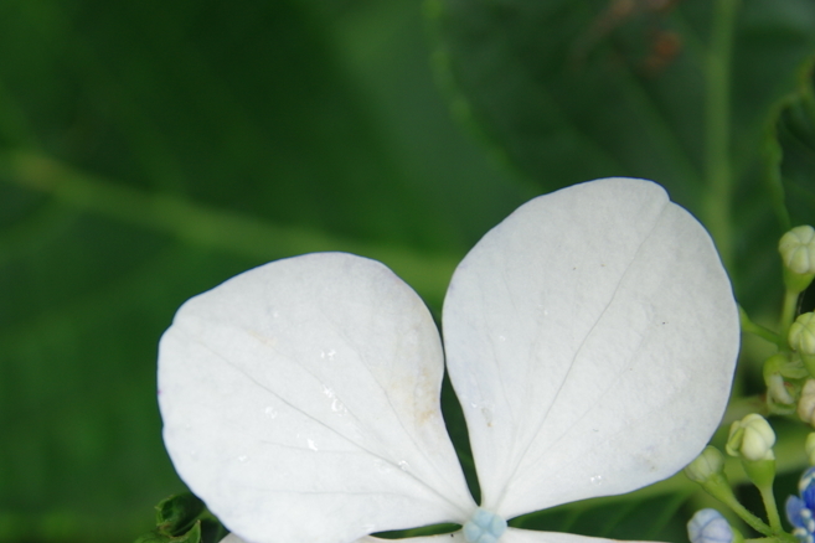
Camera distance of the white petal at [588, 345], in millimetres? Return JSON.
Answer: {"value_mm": 103}
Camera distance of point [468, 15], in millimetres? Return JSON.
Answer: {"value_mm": 135}
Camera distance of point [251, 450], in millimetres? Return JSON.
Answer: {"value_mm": 101}
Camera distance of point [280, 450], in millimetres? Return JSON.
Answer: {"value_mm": 102}
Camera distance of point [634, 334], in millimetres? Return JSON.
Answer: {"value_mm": 102}
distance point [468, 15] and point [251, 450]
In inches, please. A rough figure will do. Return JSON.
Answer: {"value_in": 2}
